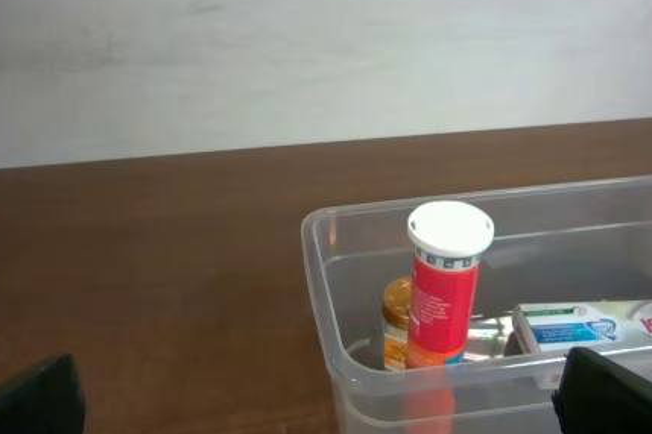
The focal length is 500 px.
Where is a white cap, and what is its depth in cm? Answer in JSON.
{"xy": [450, 226], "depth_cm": 20.2}
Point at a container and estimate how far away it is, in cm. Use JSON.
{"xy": [595, 239], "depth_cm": 33.4}
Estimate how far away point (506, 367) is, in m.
0.195
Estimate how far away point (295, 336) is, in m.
0.348
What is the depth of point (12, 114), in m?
0.573
